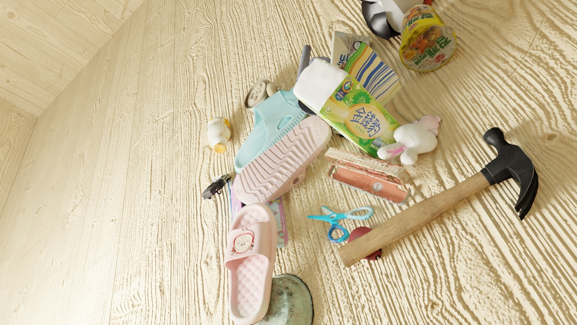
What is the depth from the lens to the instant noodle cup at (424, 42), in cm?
77.3
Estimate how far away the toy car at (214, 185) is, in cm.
100.9
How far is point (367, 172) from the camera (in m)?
0.707
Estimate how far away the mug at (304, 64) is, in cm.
89.7
